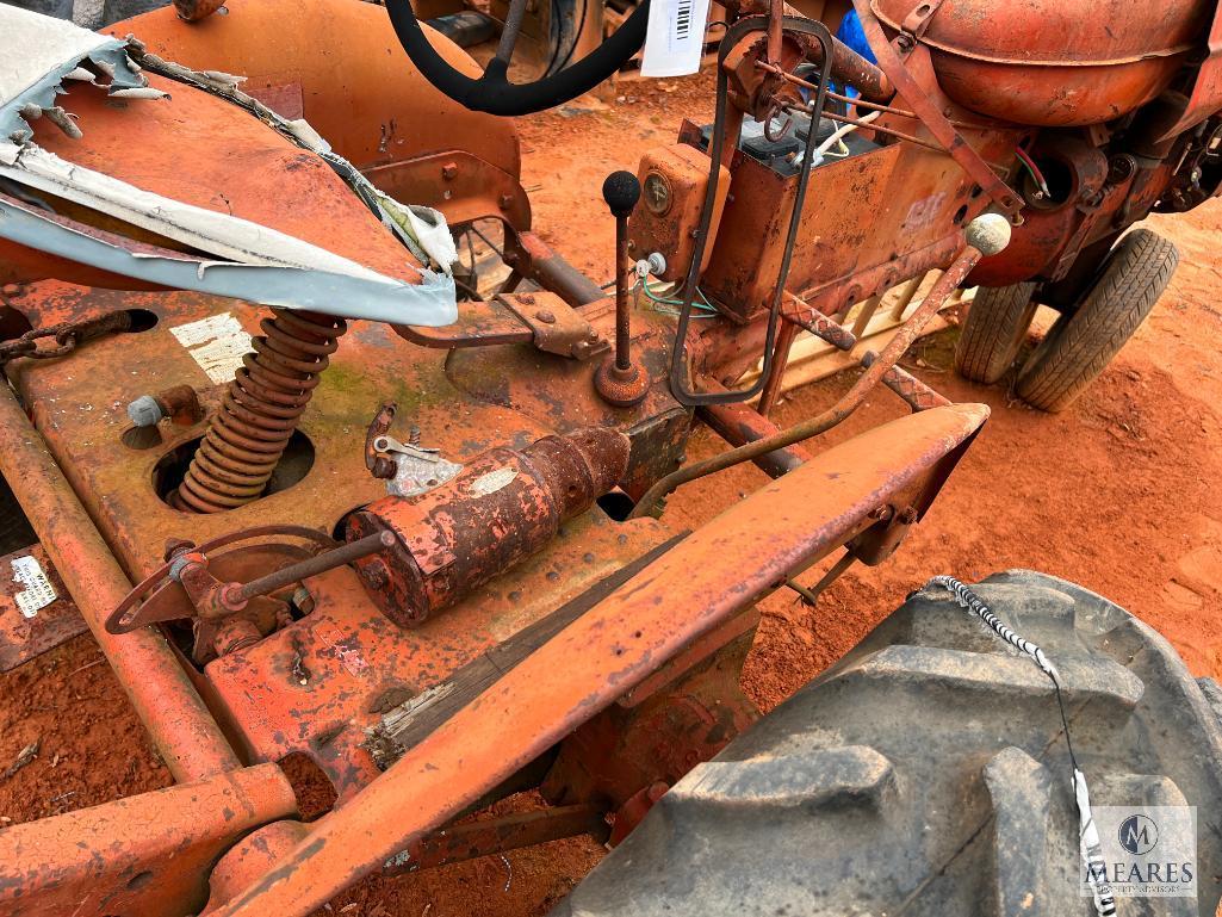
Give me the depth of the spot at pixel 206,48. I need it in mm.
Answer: I'd estimate 1227 mm.
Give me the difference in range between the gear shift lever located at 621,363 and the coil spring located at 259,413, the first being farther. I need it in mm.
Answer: I'd say 156 mm.
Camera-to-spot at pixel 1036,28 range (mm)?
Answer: I'd say 1197 mm.
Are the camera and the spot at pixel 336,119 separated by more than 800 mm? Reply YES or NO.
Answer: YES
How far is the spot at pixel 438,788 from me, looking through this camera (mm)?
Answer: Looks like 684 mm.
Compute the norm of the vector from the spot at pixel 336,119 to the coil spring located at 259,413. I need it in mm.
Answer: Somewhere around 508 mm.
